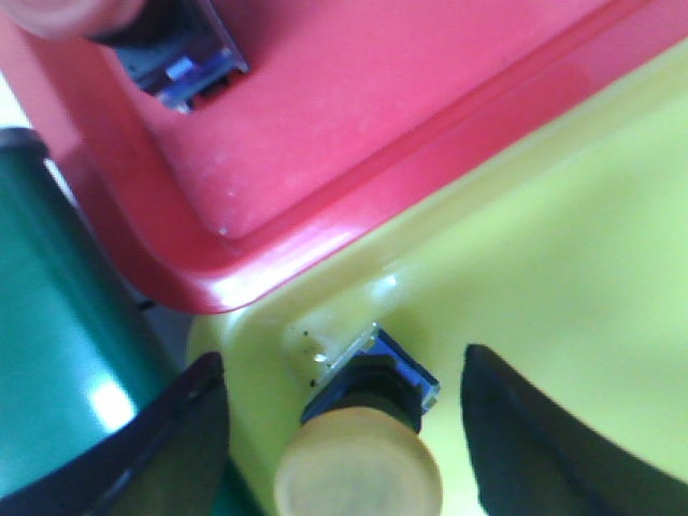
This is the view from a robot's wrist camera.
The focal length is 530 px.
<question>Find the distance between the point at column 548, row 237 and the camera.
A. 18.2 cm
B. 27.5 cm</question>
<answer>A.</answer>
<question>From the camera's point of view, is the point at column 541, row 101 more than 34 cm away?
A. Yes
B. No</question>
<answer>B.</answer>
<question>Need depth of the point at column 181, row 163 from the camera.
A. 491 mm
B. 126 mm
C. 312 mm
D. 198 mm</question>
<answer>D.</answer>
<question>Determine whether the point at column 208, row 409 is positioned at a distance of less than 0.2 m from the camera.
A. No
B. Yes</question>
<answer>B.</answer>
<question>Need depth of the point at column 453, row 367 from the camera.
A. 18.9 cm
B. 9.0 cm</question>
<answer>A.</answer>
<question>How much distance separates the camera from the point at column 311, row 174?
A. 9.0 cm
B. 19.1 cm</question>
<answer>B.</answer>
